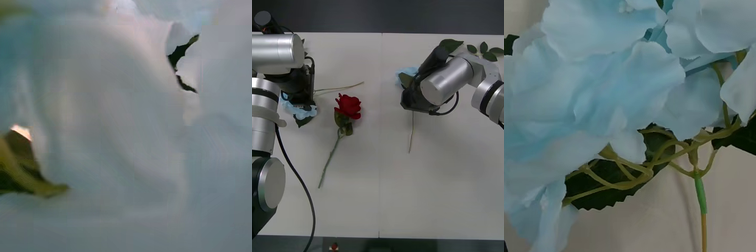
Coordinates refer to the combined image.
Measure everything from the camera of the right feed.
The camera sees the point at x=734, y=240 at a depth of 205 mm.
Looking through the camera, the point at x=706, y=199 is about 187 mm away.
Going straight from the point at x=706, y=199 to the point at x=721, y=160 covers 30 mm.
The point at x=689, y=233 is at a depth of 196 mm.
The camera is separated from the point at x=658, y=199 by 182 mm.
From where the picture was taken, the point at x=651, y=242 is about 195 mm away.
